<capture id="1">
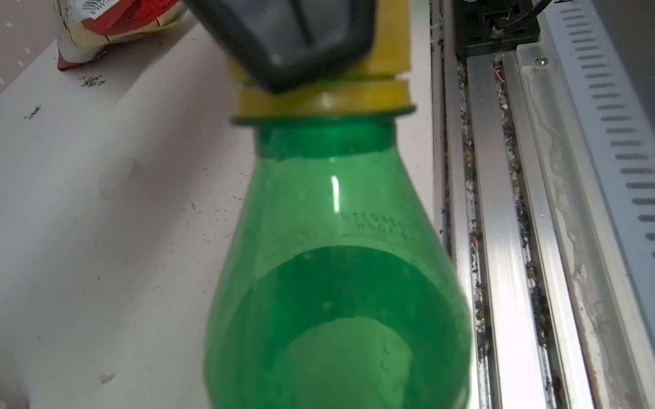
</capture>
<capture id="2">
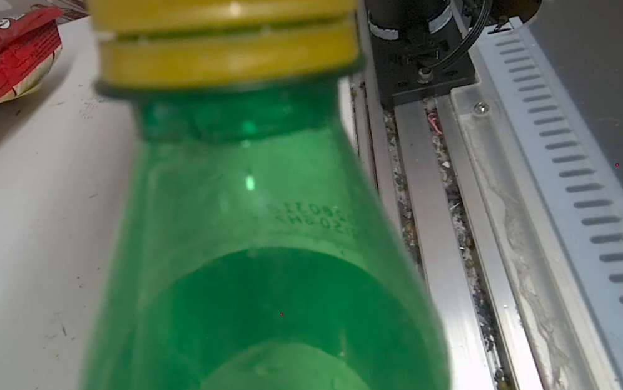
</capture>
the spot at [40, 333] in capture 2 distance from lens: 276 millimetres
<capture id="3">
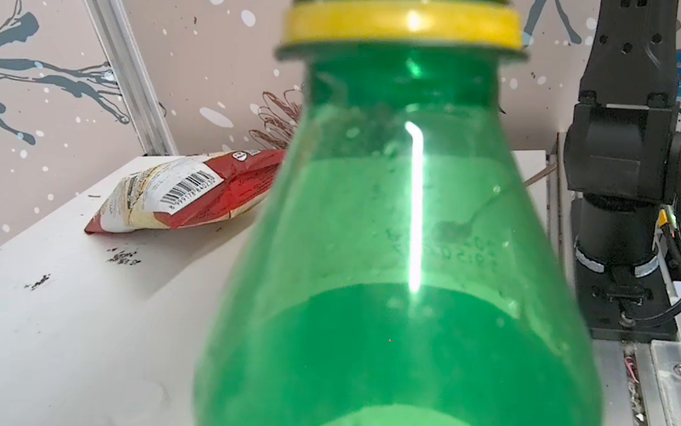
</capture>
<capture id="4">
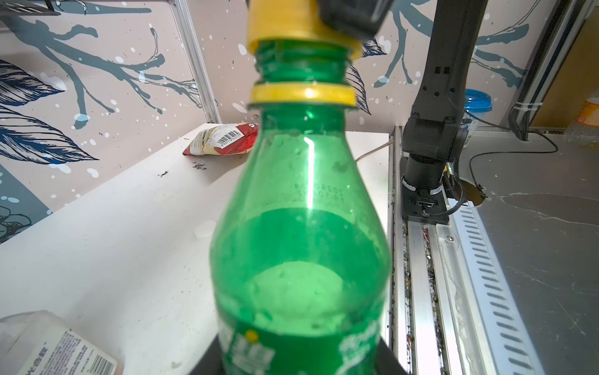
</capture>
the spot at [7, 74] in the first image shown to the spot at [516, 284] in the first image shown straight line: 859 millimetres
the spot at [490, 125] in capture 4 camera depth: 590 millimetres
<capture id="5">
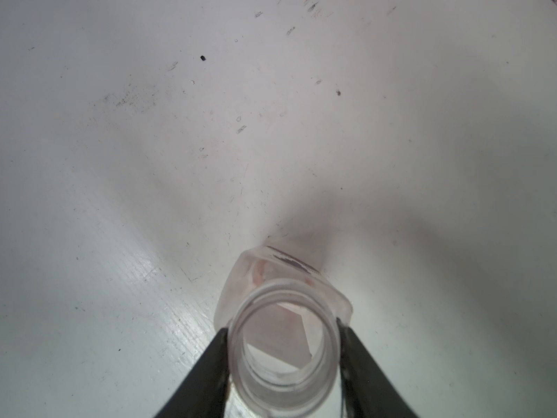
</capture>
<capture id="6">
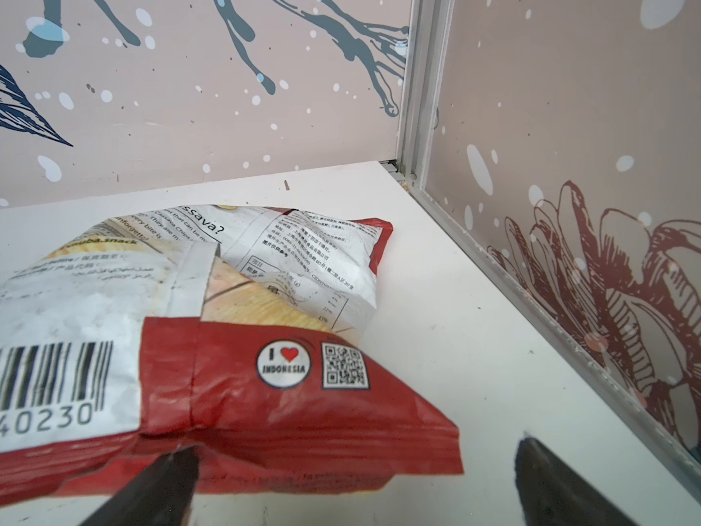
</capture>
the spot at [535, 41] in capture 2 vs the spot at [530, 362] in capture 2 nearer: the spot at [530, 362] in capture 2
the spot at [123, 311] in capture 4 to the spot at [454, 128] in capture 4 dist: 525 millimetres
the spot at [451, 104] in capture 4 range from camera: 290 millimetres
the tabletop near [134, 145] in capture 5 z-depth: 244 millimetres
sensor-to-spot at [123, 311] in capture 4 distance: 287 millimetres
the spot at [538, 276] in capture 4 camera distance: 272 millimetres
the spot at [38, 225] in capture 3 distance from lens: 745 millimetres
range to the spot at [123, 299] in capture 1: 247 millimetres
